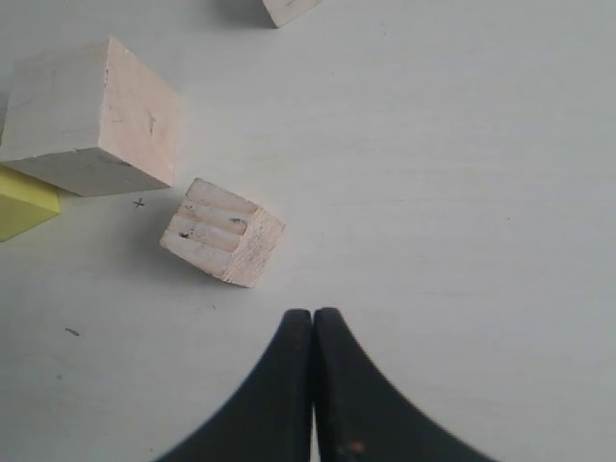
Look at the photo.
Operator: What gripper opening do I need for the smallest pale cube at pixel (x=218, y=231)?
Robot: About 2.6 inches
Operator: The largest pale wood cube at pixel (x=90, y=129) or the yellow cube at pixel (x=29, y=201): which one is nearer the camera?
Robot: The largest pale wood cube
